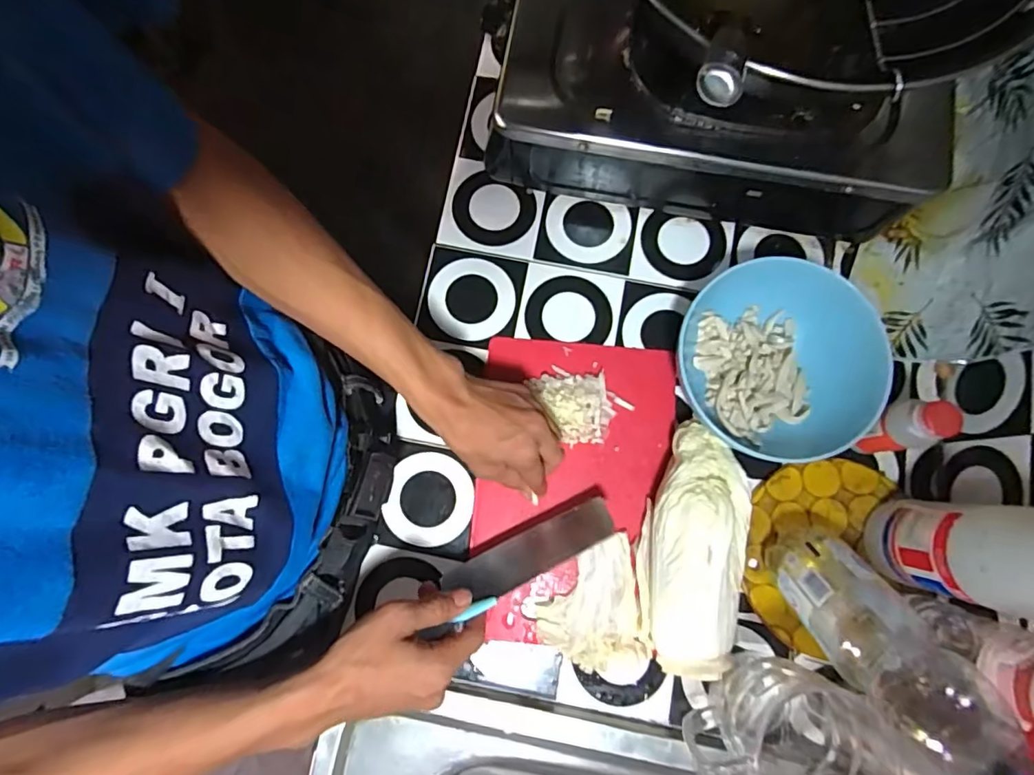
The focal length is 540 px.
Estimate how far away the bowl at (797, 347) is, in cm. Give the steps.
Endpoints: (676, 357), (892, 357)
Real size ≈ 19.4 cm
Size in the image = 892 - 676 = 216 px
Distance from the camera = focal length * real size / size in the image = 540 * 19.4 / 216 = 48.5 cm
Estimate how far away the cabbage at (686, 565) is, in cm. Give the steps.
Endpoints: (706, 428), (676, 676)
Real size ≈ 20.9 cm
Size in the image = sqrt((706 - 676)^2 + (676 - 428)^2) = 250 px
Distance from the camera = focal length * real size / size in the image = 540 * 20.9 / 250 = 45.1 cm
